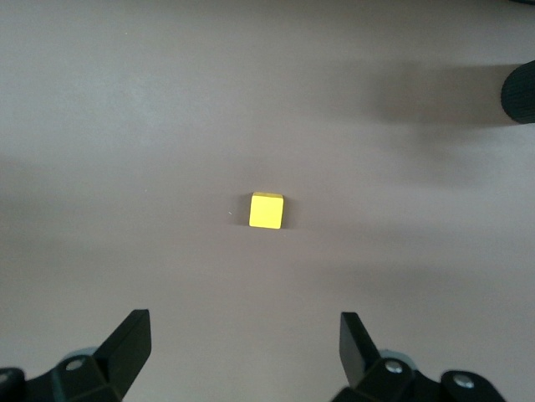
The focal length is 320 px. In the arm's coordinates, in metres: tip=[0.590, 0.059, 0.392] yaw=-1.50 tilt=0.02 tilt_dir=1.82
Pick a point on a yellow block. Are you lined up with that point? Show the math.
Yellow block: pixel (266, 211)
Going straight down, the gripper lands at: (265, 214)
Gap right in the picture ≈ 0.000 m
Gap up in the picture ≈ 0.004 m
Picture right, in the arm's axes = (cos(yaw), sin(yaw)) = (cos(-1.50), sin(-1.50)) = (0.071, -0.997)
Picture up, in the arm's axes = (-sin(yaw), cos(yaw)) = (0.997, 0.071)
Move = gap right × picture right + gap up × picture up = 0.000 × (0.071, -0.997) + 0.004 × (0.997, 0.071) = (0.004, 0.000) m
Goal = tip + move = (0.590, 0.059) + (0.004, 0.000) = (0.594, 0.059) m
Length of the move = √(0.004² + 0.000²) = 0.004 m
Lined up (within 0.02 m)? 0.004 < 0.02, so yes
